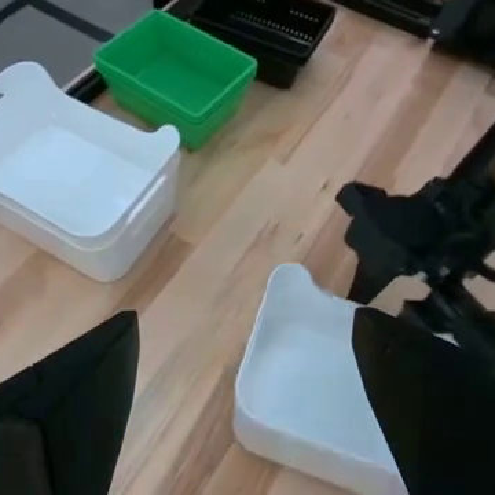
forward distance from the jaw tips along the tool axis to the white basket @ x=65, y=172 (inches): 15
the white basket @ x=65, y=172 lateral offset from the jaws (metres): left 0.17
